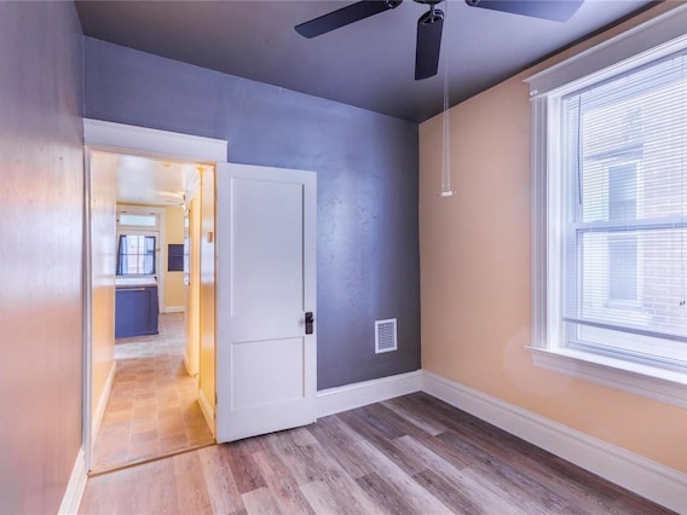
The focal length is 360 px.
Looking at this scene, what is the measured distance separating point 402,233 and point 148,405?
9.64ft

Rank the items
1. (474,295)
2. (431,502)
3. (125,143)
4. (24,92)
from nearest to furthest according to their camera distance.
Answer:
(24,92)
(431,502)
(125,143)
(474,295)

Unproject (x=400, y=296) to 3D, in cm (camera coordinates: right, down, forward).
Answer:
(59, 40, 361)

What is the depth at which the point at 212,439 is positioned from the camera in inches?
107

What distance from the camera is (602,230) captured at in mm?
2240

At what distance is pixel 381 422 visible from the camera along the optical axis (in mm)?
2972

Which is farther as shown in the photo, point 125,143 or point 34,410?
point 125,143

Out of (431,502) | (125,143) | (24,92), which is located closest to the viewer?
(24,92)

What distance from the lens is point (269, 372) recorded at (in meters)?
2.83

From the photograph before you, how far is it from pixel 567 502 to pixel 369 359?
5.92ft

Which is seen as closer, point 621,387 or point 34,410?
point 34,410

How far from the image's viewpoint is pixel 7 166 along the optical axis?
3.67 ft

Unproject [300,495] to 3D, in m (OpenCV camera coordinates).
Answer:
(-0.25, 1.39, 2.09)

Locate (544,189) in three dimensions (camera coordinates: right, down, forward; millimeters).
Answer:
(1441, -487, 2486)

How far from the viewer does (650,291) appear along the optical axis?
2.01 m

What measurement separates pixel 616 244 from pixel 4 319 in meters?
2.93

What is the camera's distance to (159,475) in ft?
7.52

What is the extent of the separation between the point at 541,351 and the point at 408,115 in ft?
8.00

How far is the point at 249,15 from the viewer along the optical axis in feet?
6.92

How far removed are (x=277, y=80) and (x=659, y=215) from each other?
2.76m

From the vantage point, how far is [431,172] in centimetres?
356

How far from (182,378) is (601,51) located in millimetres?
4821

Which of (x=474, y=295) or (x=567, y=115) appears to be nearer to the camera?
(x=567, y=115)
